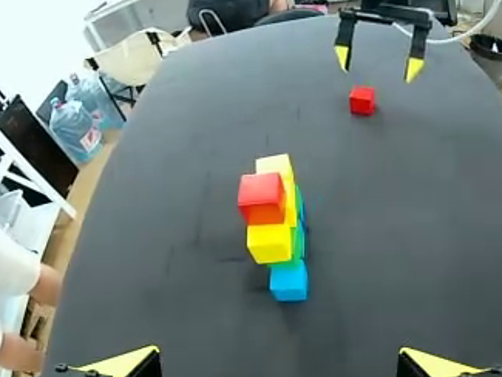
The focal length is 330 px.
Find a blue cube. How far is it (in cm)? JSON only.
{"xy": [288, 277], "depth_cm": 29.4}
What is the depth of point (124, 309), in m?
0.350
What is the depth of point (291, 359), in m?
0.284
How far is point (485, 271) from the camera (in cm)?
28.0
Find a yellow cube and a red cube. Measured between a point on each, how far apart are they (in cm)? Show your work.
Yellow cube: at (267, 241), depth ≈ 25.0 cm
Red cube: at (260, 189), depth ≈ 24.1 cm
Difference across the image ≈ 4.0 cm
Depth difference = 25.0 - 24.1 = 0.9 cm
Distance = sqrt(difference across the image^2 + depth difference^2) = sqrt(4.0^2 + 0.9^2) = 4.1 cm
